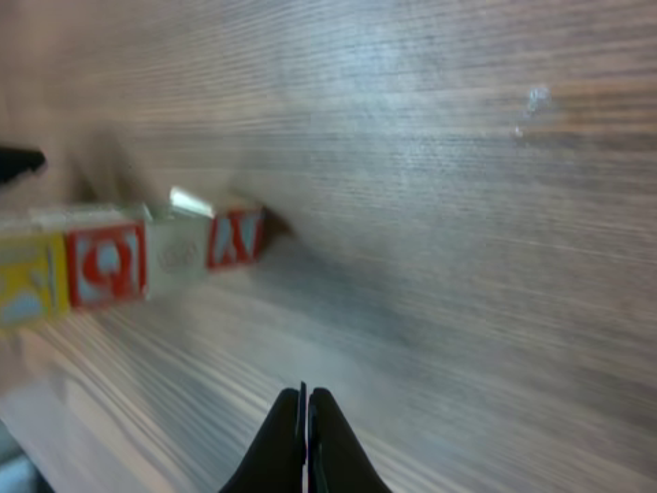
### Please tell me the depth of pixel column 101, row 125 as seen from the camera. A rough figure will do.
Estimated at 29 centimeters.

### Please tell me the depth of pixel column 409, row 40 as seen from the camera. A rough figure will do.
Estimated at 15 centimeters.

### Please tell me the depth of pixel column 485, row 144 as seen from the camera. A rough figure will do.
Estimated at 14 centimeters.

